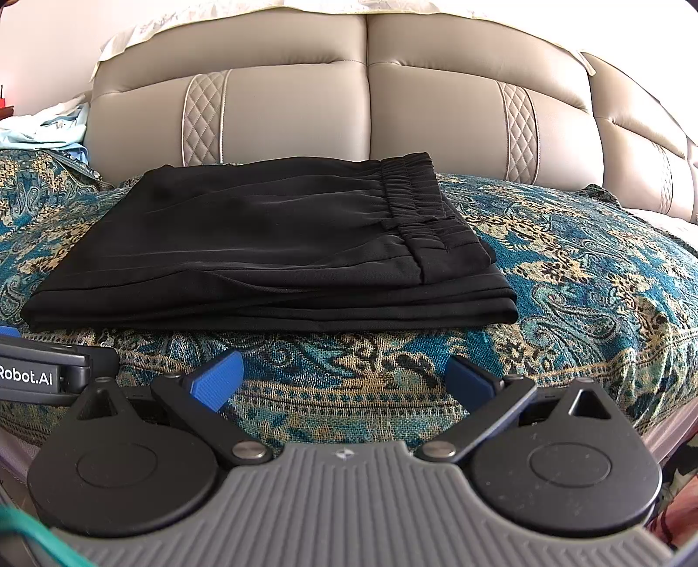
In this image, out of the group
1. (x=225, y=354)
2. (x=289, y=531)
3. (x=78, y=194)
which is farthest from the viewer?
(x=78, y=194)

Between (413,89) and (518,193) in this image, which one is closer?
(518,193)

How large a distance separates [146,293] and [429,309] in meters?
0.152

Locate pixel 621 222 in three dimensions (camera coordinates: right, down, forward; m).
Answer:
(0.425, -0.083, 0.366)

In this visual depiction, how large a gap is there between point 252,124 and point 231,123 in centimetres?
4.3

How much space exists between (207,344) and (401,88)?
2.072ft

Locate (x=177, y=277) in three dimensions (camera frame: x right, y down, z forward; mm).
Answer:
(-86, 1, 151)

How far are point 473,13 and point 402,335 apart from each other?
821 millimetres

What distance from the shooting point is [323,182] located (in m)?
0.265

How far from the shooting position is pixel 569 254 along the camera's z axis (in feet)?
0.809

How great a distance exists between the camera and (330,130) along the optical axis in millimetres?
587

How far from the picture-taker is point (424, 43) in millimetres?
582

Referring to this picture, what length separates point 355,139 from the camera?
60.2 centimetres

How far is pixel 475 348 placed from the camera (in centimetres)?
16.5

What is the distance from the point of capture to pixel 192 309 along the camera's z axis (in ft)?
0.500

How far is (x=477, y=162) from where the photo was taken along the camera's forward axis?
61.1cm

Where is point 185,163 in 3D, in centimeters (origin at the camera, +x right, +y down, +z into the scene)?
(-31.9, -22.3, 56.6)

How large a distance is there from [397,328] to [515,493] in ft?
0.429

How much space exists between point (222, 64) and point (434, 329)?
699 millimetres

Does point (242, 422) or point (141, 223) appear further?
point (141, 223)

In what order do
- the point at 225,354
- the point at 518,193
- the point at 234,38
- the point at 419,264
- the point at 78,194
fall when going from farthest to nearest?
the point at 234,38, the point at 78,194, the point at 518,193, the point at 419,264, the point at 225,354

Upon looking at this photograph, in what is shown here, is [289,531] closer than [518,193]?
Yes

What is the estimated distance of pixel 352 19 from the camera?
0.571 m
